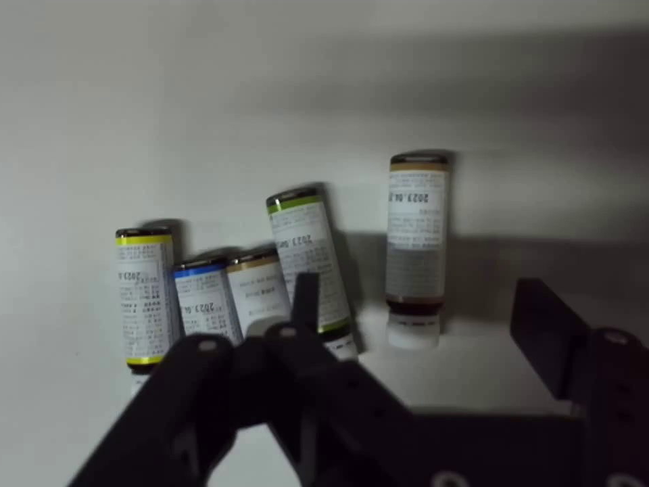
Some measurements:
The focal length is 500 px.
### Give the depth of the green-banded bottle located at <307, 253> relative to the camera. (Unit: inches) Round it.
8 inches

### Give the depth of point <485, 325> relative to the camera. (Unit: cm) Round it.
21 centimetres

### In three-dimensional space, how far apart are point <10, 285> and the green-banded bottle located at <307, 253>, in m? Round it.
0.16 metres

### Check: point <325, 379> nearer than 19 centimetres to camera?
yep

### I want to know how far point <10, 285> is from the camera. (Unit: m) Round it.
0.25 metres

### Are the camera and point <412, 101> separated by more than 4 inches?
yep

